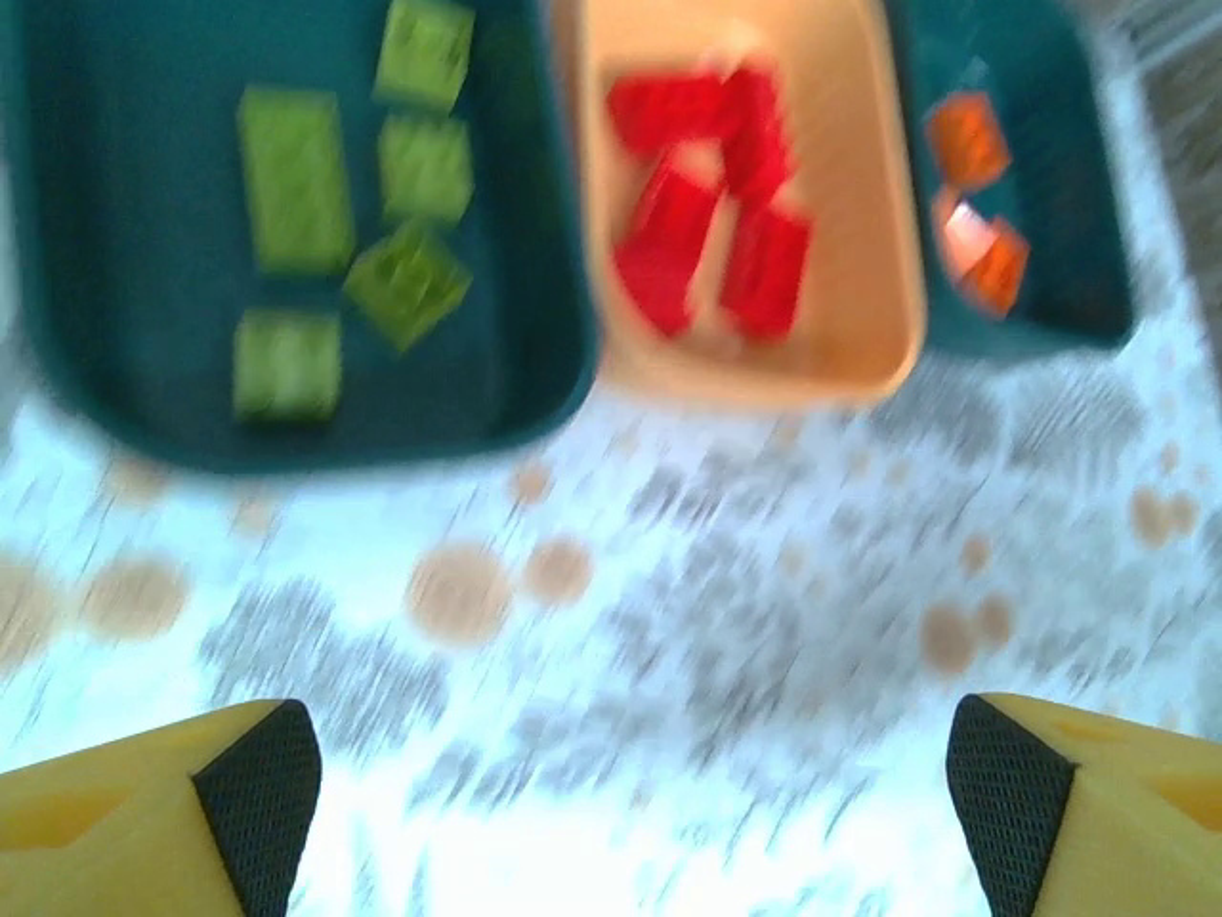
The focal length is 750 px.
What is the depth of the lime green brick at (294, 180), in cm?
26.2
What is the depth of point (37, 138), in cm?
20.4
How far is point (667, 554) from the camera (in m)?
0.328
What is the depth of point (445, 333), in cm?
29.8
